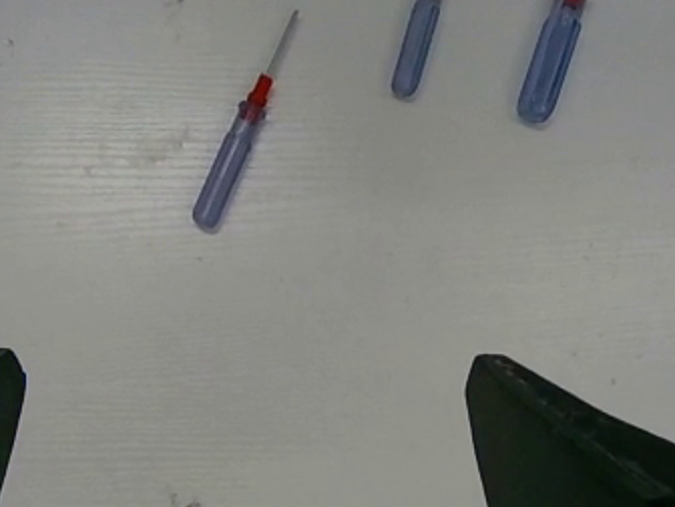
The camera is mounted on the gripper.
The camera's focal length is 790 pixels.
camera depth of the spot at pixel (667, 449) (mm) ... 99
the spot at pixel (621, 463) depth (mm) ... 92
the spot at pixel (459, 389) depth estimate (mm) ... 418
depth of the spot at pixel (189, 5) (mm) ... 430
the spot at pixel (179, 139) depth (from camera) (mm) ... 420
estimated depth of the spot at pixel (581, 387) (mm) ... 425
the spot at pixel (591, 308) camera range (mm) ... 431
